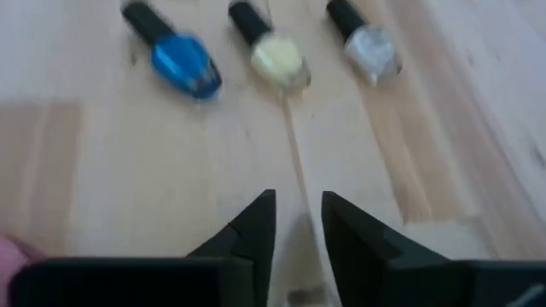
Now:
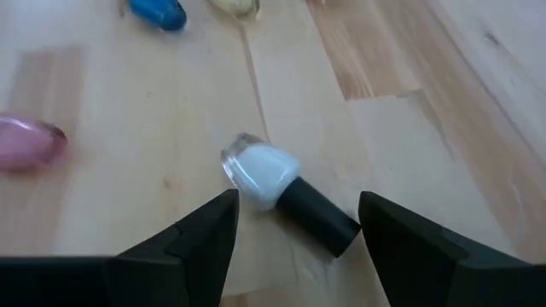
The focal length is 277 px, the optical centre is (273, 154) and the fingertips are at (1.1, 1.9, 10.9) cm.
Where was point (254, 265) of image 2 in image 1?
out of view
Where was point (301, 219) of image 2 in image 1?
out of view
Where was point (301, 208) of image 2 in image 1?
out of view
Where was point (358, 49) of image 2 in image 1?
[412, 151]
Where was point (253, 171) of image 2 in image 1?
out of view
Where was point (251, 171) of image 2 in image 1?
out of view
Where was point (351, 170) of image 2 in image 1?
out of view
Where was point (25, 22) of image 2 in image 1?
out of view
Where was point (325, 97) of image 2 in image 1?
[382, 216]
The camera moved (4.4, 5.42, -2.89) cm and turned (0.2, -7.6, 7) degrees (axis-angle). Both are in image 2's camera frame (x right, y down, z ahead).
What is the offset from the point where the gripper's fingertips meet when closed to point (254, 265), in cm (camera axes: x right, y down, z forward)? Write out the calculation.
In image 1: out of view, so can't triangulate
Estimated depth ≈ 11.3 cm
Right of the camera = (x - centre x) · depth / focal length = (254 - 273) · 11.3 / 277 = -0.8 cm
Down from the camera = (y - centre y) · depth / focal length = (265 - 154) · 11.3 / 277 = 4.5 cm
Offset = (right, down, depth) - fingertips = (-0.8, 4.5, 11.3) - (1.1, 1.9, 10.9) = (-1.9, 2.6, 0.4) cm
Between the fingers? no
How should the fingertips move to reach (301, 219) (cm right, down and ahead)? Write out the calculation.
In image 1: out of view, so can't triangulate
Estimated depth ≈ 10.9 cm
Right of the camera = (x - centre x) · depth / focal length = (301 - 273) · 10.9 / 277 = 1.1 cm
Down from the camera = (y - centre y) · depth / focal length = (219 - 154) · 10.9 / 277 = 2.6 cm
Offset = (right, down, depth) - fingertips = (1.1, 2.6, 10.9) - (1.1, 1.9, 10.9) = (0.0, 0.7, 0.0) cm
Between the fingers? yes
